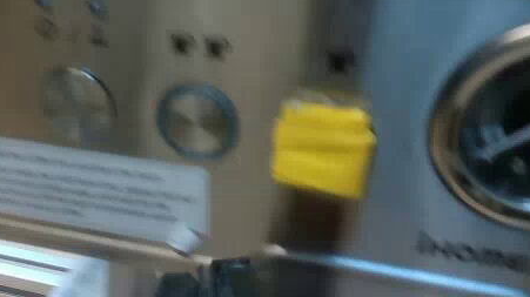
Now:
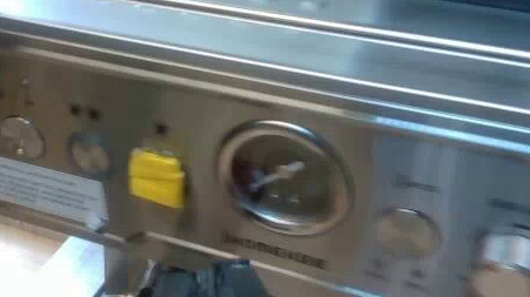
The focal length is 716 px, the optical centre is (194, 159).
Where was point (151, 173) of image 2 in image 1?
[314, 138]
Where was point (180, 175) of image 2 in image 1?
[367, 139]
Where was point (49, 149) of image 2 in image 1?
[124, 120]
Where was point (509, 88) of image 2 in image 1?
out of view
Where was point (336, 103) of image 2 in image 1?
out of view
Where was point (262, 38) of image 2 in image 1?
out of view
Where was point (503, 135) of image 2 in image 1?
out of view
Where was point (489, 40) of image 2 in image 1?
out of view
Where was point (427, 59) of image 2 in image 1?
out of view
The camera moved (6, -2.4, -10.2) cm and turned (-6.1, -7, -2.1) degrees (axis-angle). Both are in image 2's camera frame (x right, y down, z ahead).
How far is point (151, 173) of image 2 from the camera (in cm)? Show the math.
In image 1: (314, 138)
Lens distortion: small
Corrected for the turn = (314, 138) rotated by (6.1, 7, 2.1) degrees = (410, 66)
Parallax in x = 410 - 151 = 259 px
Pixels from centre = 410 - 194 = 216 px
Depth = (focal length * move right - pixels from centre * move ahead) / parallax = (716 * 6 - 216 * (-10.2)) / 259 = (4296 - (-2203.2)) / 259 = 6499.2 / 259 = 25.1 cm
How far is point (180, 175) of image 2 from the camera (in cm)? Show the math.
In image 1: (367, 139)
Lens distortion: small
Corrected for the turn = (367, 139) rotated by (6.1, 7, 2.1) degrees = (467, 68)
Parallax in x = 467 - 180 = 287 px
Pixels from centre = 467 - 194 = 273 px
Depth = (focal length * move right - pixels from centre * move ahead) / parallax = (716 * 6 - 273 * (-10.2)) / 287 = (4296 - (-2784.6)) / 287 = 7080.6 / 287 = 24.7 cm
